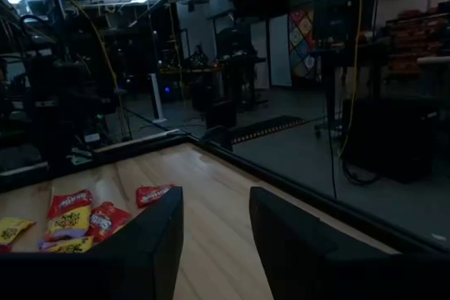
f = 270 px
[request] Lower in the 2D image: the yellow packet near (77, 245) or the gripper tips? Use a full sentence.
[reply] The yellow packet near (77, 245) is lower in the 2D image.
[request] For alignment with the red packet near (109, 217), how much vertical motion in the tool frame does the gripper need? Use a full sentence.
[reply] In the tool frame, the up-or-down offset from the tool line to the red packet near (109, 217) is 19.8 centimetres down.
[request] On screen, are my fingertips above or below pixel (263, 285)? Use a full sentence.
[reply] The fingertips appear above pixel (263, 285) in the picture.
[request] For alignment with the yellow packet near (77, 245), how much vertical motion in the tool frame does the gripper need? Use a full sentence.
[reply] In the tool frame, the up-or-down offset from the tool line to the yellow packet near (77, 245) is 20.8 centimetres down.
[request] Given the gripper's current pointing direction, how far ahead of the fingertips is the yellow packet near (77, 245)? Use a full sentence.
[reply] Along the tool axis, the yellow packet near (77, 245) sits beyond the tool tip by 22.0 centimetres.
